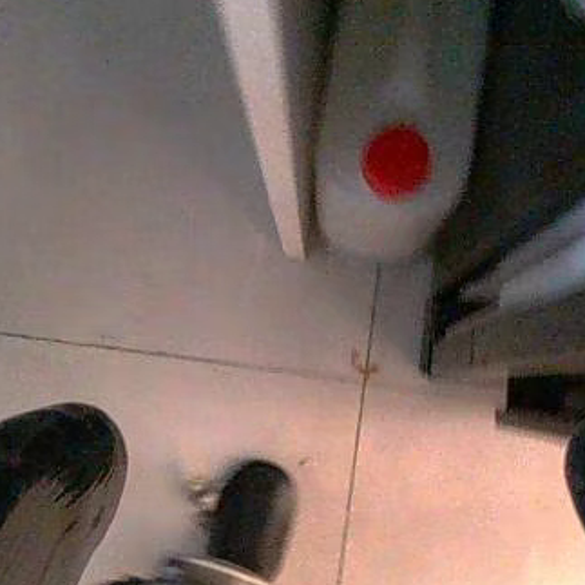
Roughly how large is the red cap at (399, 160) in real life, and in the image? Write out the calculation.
Real span ~ 4.5 cm
Opposite edges: (364, 178), (428, 146)
Span in pixels = sqrt((428 - 364)**2 + (178 - 146)**2) = 72 px
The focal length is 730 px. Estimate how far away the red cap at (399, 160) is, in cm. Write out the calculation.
Depth = focal length * real span / span in pixels = 730 * 4.5 / 72 = 45.6 cm
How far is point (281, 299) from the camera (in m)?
0.666
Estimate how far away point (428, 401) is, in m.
0.650
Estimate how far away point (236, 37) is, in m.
0.258
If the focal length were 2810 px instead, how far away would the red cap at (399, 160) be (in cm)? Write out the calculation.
Depth = focal length * real span / span in pixels = 2810 * 4.5 / 72 = 175.6 cm
